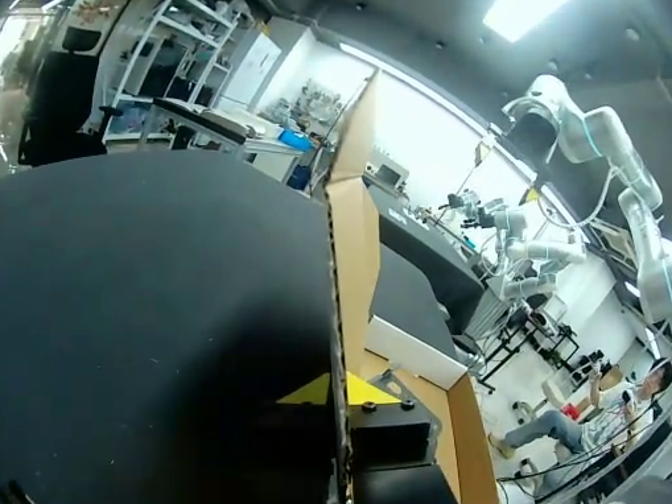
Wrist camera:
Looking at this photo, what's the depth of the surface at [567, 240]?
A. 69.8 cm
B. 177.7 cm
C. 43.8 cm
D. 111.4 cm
D
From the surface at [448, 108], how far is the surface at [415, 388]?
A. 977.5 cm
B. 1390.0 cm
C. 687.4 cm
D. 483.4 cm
D
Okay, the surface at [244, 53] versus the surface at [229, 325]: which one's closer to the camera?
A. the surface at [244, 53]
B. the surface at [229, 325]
B
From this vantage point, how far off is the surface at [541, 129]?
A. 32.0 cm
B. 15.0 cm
A
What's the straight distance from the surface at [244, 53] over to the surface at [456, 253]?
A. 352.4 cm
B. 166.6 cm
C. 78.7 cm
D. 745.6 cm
A
